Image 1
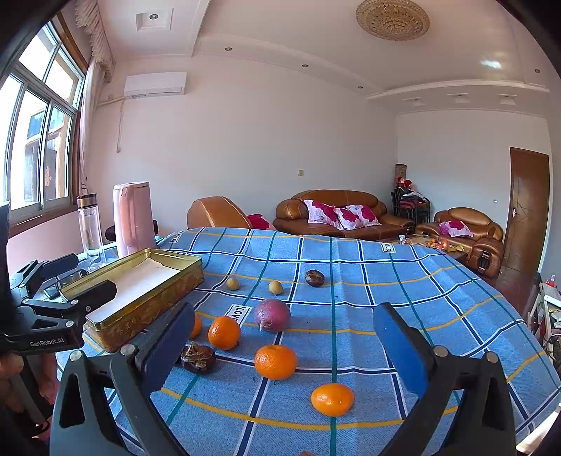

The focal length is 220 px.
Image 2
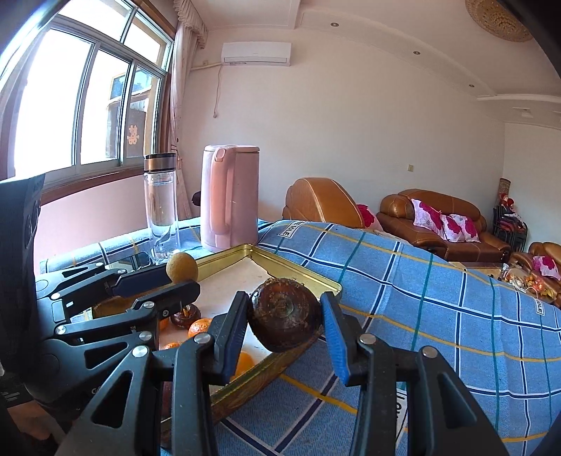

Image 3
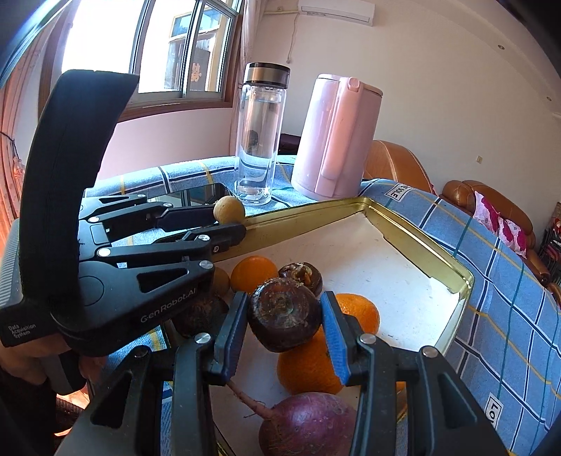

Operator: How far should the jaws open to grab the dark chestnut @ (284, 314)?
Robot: 39 mm
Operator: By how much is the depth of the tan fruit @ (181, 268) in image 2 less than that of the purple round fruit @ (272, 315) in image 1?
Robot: 127 mm
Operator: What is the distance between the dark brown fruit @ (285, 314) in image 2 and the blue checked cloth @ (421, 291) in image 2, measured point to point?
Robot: 320 mm
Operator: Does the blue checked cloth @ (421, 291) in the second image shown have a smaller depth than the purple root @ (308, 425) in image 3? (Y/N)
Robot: N
